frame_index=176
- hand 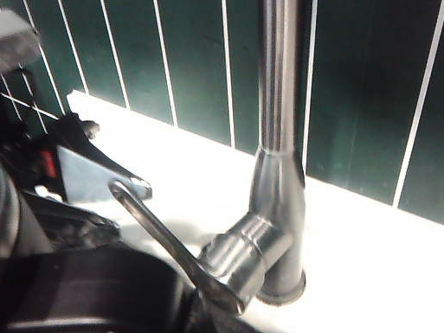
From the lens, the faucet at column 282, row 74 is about 20.7cm away.
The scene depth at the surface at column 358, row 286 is 32.6cm.
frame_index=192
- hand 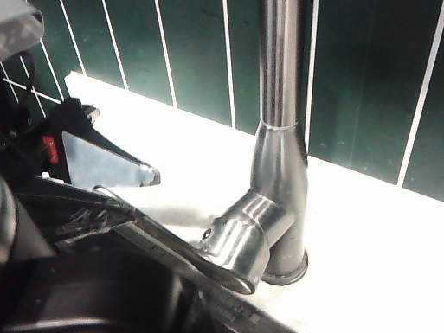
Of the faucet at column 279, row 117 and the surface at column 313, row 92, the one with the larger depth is the surface at column 313, row 92.
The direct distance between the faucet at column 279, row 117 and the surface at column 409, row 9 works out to 10.0cm.
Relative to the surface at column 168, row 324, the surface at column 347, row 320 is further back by 20.7cm.
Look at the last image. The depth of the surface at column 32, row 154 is 25.2cm.
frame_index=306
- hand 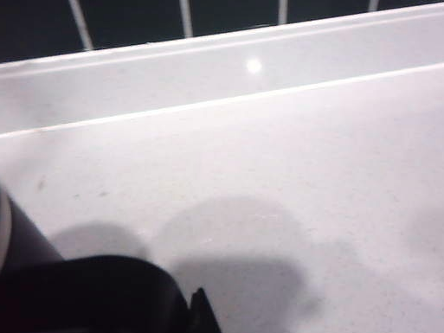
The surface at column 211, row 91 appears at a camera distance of 32.9cm.
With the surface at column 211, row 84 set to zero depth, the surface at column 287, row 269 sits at -10.1cm.
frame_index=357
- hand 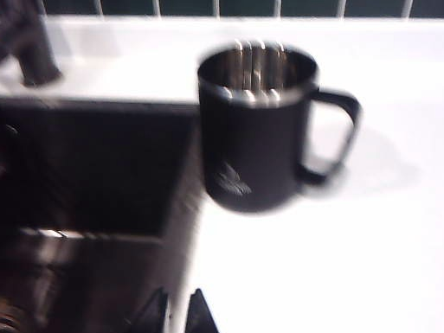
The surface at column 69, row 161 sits 47.1cm from the camera.
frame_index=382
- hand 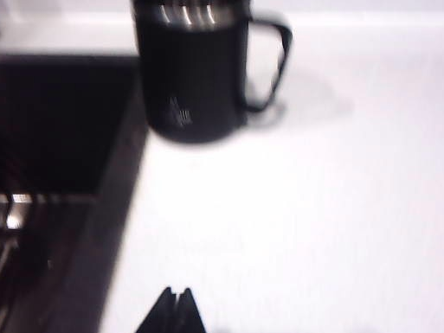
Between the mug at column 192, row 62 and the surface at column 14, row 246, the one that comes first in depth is the mug at column 192, row 62.
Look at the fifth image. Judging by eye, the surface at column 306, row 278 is 22.4cm from the camera.
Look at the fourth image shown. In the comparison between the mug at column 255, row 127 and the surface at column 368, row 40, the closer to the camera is the mug at column 255, row 127.
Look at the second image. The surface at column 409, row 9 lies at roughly 23.1cm from the camera.
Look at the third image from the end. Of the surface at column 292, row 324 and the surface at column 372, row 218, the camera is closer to the surface at column 292, row 324.
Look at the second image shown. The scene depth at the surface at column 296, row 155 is 24.7cm.
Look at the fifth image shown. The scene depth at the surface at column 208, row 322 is 20.5cm.
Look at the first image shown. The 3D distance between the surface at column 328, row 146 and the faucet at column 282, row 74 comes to 13.0cm.
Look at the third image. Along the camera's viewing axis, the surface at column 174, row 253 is 23.4cm out.
